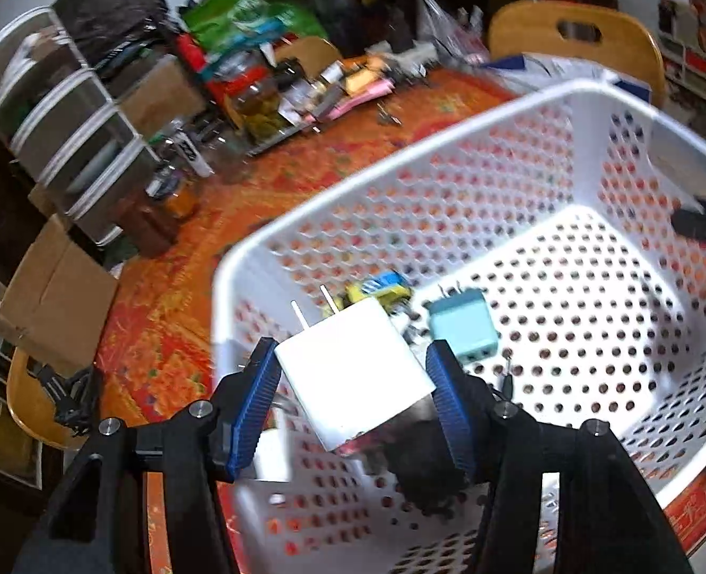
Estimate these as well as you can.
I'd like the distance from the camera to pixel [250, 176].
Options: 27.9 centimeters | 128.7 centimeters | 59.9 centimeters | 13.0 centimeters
59.9 centimeters
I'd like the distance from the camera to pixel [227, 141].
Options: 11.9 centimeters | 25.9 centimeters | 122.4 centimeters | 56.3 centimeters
56.3 centimeters
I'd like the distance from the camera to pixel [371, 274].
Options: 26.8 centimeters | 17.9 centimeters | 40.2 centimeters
26.8 centimeters
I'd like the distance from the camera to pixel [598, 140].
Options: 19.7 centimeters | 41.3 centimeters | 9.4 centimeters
19.7 centimeters
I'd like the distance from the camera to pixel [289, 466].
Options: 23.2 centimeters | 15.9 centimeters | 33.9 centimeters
15.9 centimeters
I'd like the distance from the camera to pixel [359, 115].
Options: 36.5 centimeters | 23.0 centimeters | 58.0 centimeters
58.0 centimeters
